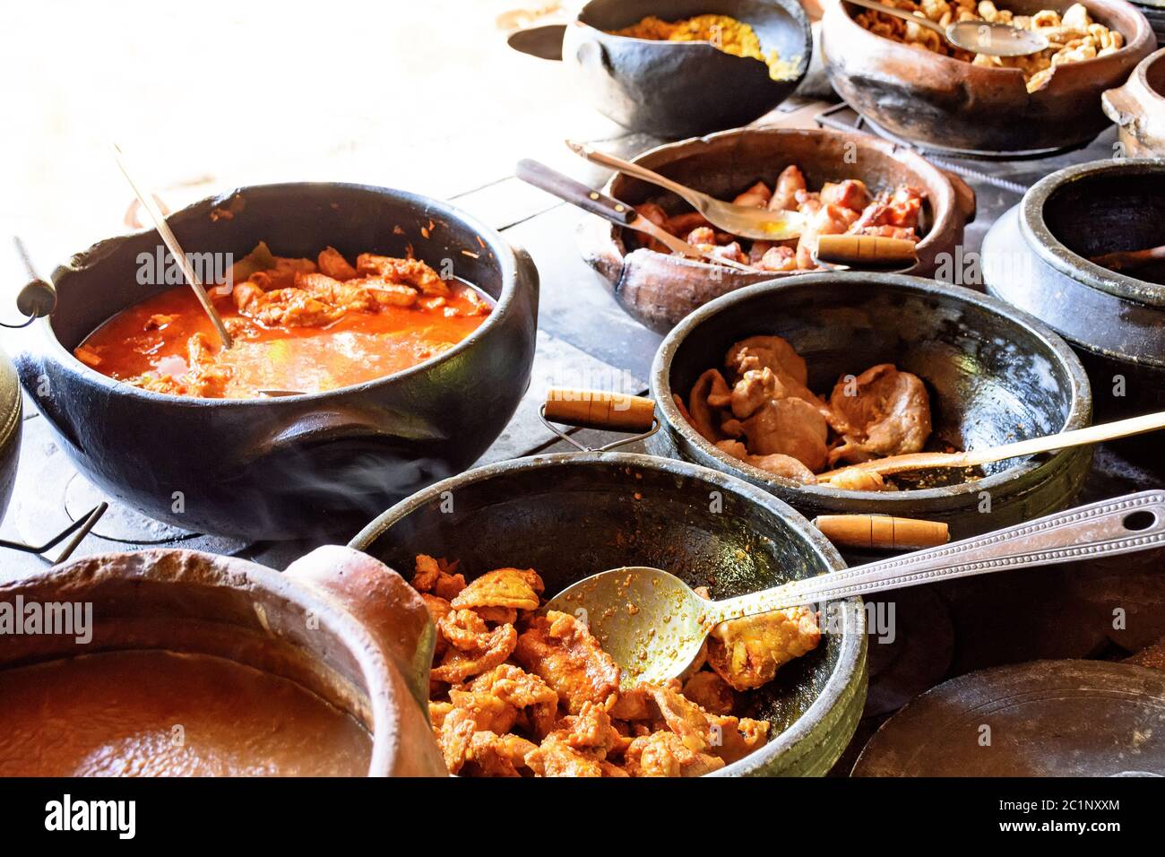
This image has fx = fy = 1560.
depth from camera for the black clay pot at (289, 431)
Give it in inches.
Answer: 35.5in
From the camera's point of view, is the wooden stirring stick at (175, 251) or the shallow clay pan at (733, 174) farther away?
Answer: the shallow clay pan
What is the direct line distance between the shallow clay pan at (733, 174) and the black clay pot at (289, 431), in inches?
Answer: 25.3in
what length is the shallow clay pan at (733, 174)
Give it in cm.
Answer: 32.7cm
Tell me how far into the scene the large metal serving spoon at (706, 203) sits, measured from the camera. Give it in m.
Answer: 1.344m
